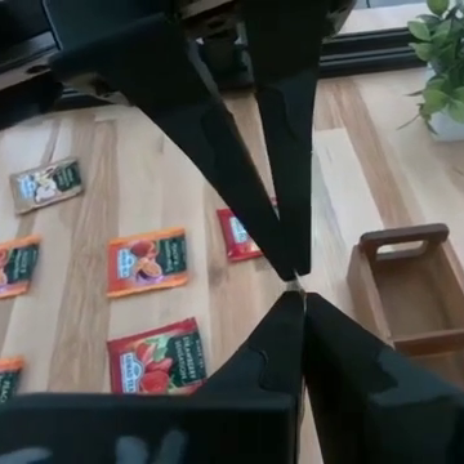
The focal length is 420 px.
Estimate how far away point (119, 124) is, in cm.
52.9
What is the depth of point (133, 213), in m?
0.44
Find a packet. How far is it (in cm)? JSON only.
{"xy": [157, 358], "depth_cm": 33.8}
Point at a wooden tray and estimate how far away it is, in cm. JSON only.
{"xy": [418, 308], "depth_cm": 35.1}
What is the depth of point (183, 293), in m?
0.38
